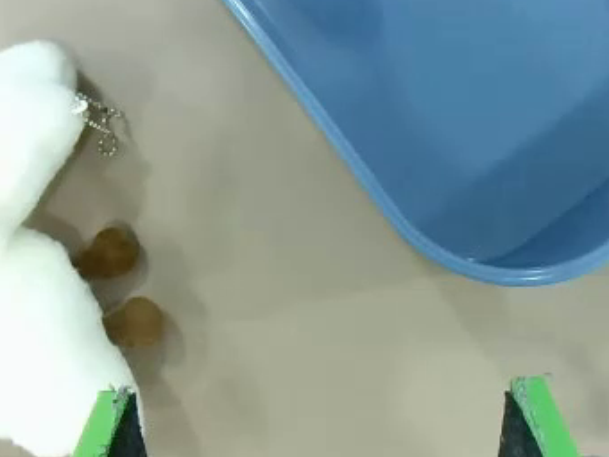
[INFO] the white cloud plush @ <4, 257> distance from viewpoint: 8.7 inches
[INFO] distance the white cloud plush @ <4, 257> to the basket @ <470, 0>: 8.2 inches
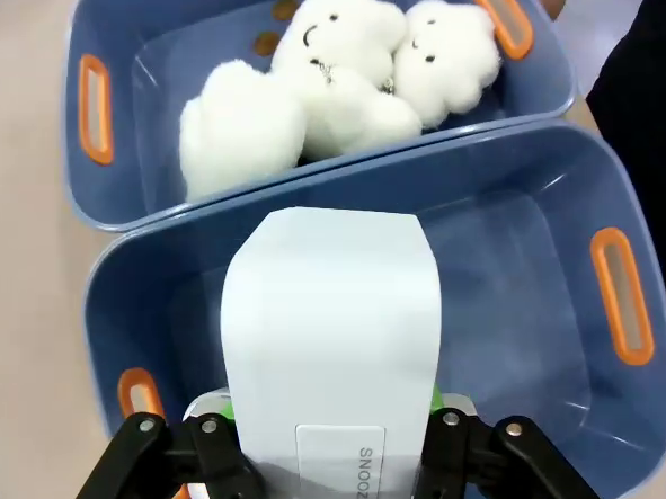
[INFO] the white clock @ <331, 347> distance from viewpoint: 3.3 inches
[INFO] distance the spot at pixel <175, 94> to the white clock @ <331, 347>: 10.3 inches
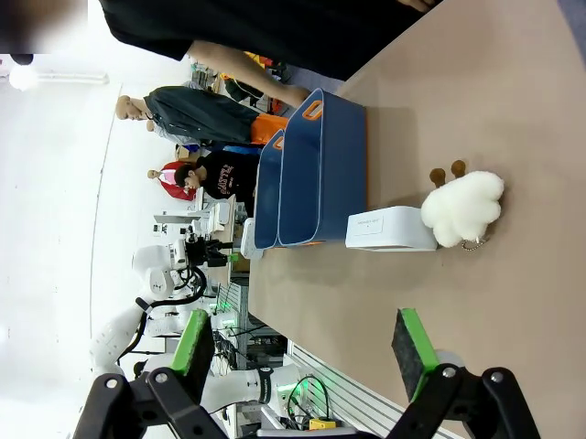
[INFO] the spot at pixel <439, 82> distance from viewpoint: 15.9 inches
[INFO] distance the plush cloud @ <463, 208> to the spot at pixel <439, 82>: 8.0 inches
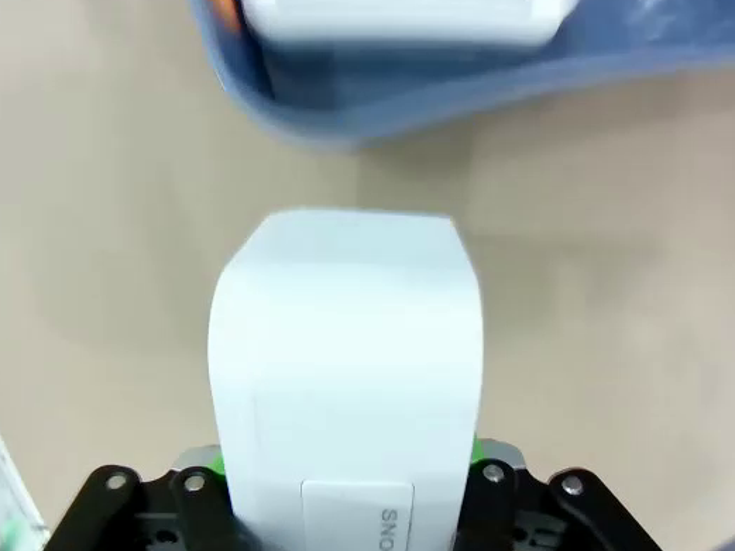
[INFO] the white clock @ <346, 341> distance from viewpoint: 3.3 inches
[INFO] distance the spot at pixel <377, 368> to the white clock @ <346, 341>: 0.3 inches
